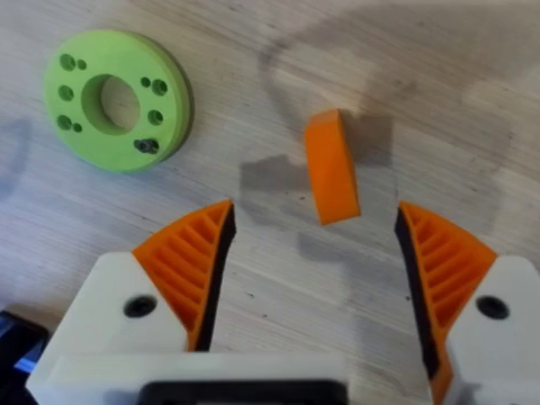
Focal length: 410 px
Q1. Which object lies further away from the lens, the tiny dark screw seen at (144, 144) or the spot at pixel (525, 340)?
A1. The tiny dark screw seen at (144, 144)

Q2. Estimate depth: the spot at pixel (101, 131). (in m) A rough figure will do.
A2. Approximately 0.27 m

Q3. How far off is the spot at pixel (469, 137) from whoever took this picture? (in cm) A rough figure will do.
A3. Approximately 25 cm

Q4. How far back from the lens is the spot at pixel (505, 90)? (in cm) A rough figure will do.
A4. Approximately 24 cm

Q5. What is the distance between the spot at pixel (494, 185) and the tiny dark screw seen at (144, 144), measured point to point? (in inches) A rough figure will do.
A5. Approximately 9 in

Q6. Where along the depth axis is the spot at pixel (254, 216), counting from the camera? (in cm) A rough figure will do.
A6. Approximately 30 cm

